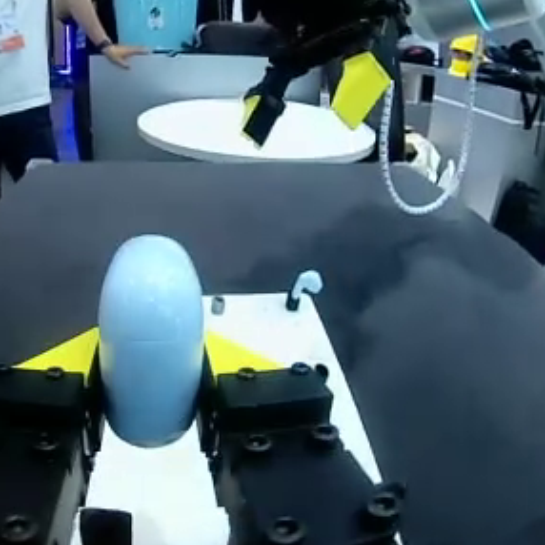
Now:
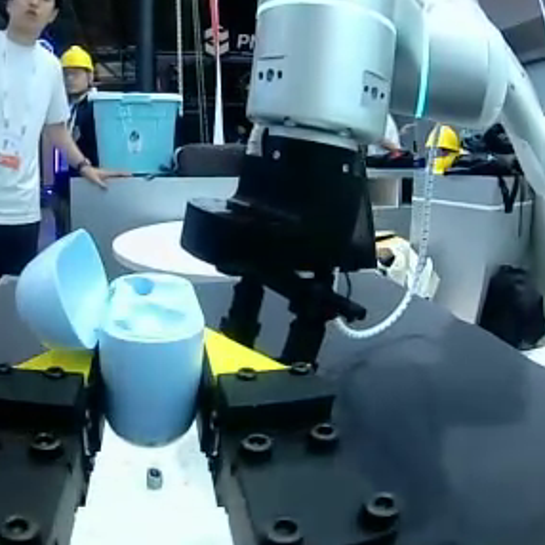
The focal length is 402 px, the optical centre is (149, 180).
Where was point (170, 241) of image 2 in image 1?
[196, 121]
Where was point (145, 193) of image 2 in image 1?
[169, 70]
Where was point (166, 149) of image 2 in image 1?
[188, 26]
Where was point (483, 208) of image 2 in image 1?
[503, 120]
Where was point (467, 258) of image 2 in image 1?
[484, 165]
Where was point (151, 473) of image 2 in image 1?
hidden
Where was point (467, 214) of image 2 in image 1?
[487, 122]
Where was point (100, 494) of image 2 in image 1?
hidden
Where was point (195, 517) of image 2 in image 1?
hidden
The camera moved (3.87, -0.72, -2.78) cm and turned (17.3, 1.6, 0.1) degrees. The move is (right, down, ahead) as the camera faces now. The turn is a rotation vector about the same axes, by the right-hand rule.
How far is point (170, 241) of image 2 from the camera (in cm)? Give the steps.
Match in image 1: (196, 121)
Lens distortion: small
With the camera's turn undone = (196, 121) rotated by (-17.3, -1.6, -0.1) degrees = (185, 243)
Shift in x = 185 − 170 = 15 px
Pixels from centre = 185 − 149 = 36 px
Depth = (focal length × move right − pixels from centre × move ahead) ÷ shift = (402 × 3.87 − 36 × (-2.78)) ÷ 15 = (1555.74 − (-100.08)) ÷ 15 = 1655.82 ÷ 15 = 110.4 cm
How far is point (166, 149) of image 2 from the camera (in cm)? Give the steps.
Match in image 1: (188, 26)
Lens distortion: too large to triangulate
Depth ≈ 157.2 cm
